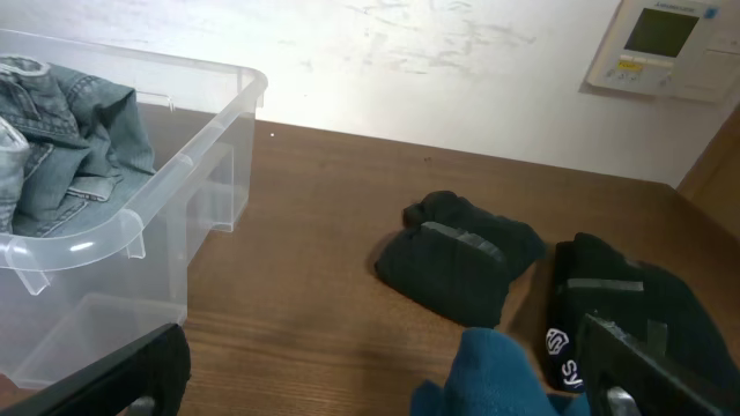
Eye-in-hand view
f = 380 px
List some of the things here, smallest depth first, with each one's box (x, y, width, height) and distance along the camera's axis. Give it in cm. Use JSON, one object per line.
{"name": "teal cloth", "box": [409, 328, 181, 88], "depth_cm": 15.9}
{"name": "clear plastic bin", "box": [0, 30, 267, 358], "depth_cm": 18.0}
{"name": "folded black clothing", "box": [546, 233, 194, 159], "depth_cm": 29.4}
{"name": "folded black clothing", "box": [375, 222, 135, 106], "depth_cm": 32.1}
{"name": "folded black clothing", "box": [404, 191, 142, 90], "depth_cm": 36.8}
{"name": "white wall control panel", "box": [587, 0, 153, 102], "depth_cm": 53.1}

